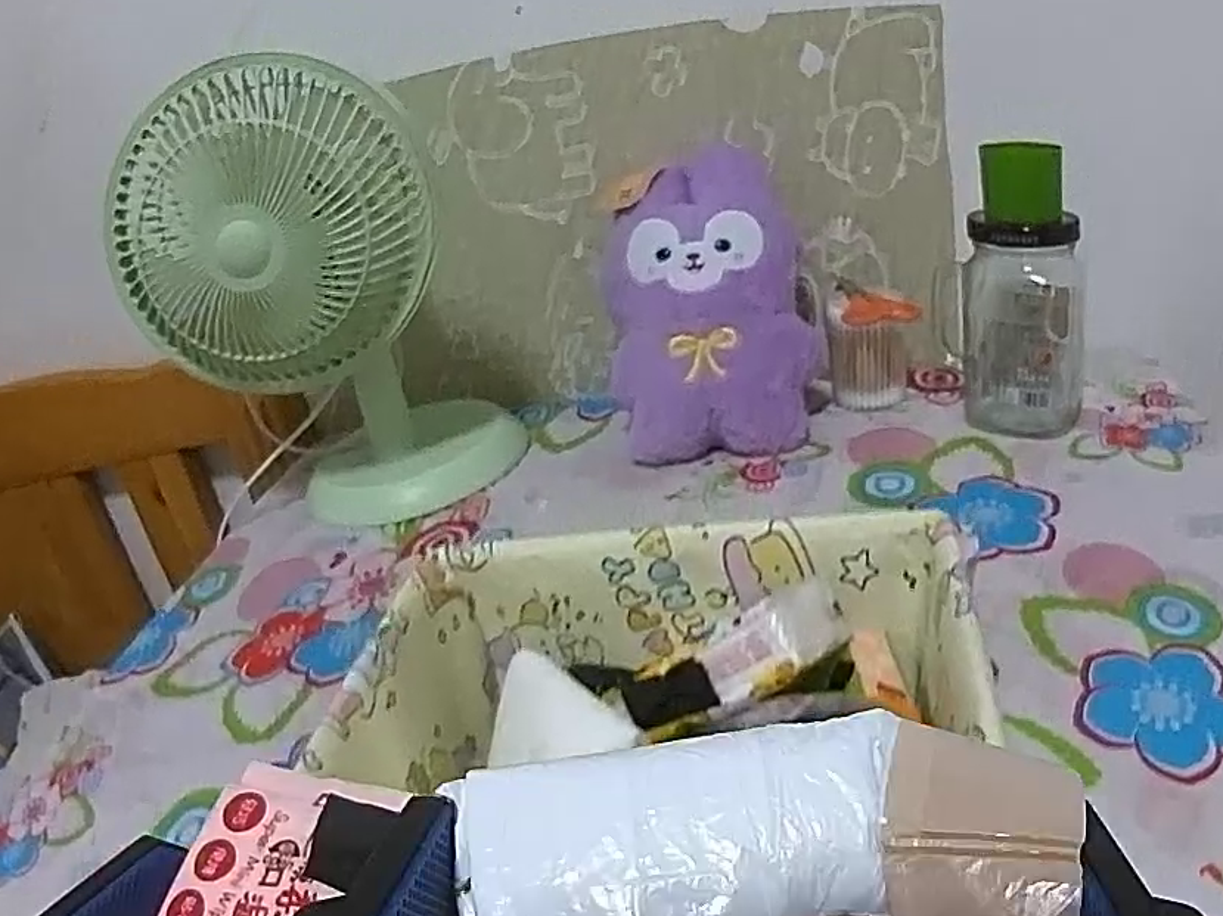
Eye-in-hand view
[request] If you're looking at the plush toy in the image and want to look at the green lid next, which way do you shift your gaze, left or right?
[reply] right
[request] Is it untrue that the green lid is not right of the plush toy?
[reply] yes
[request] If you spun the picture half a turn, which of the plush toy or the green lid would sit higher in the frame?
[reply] the plush toy
